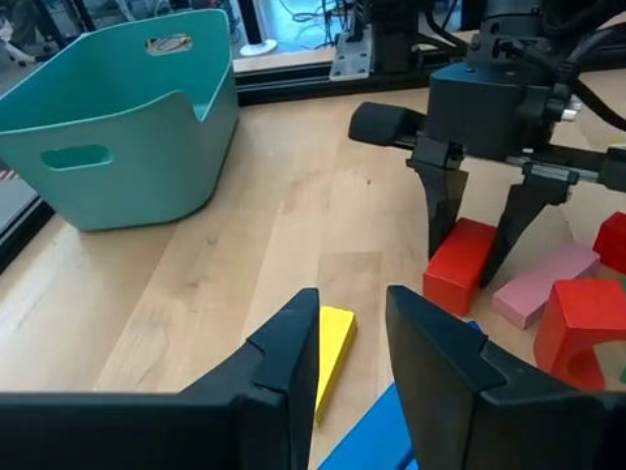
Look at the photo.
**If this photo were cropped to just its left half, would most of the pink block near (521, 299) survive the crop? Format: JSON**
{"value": "no"}

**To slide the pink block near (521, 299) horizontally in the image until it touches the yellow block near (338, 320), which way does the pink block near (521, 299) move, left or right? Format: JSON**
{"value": "left"}

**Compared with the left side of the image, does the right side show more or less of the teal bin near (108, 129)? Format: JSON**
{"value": "less"}

